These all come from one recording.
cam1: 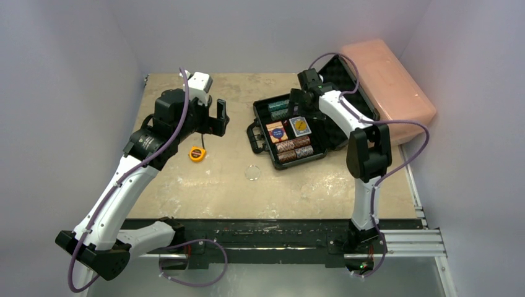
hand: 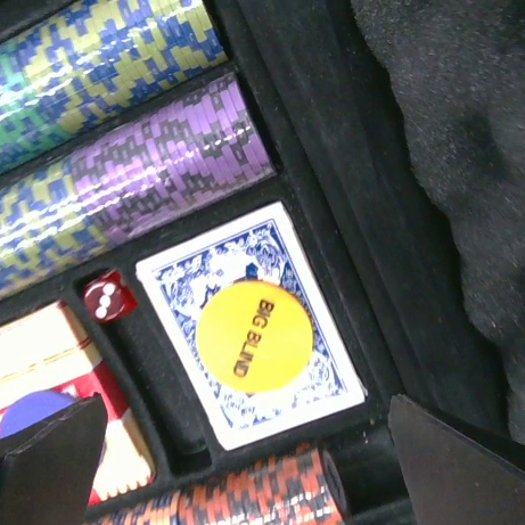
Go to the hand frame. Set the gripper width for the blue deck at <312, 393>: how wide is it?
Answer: 0.065 m
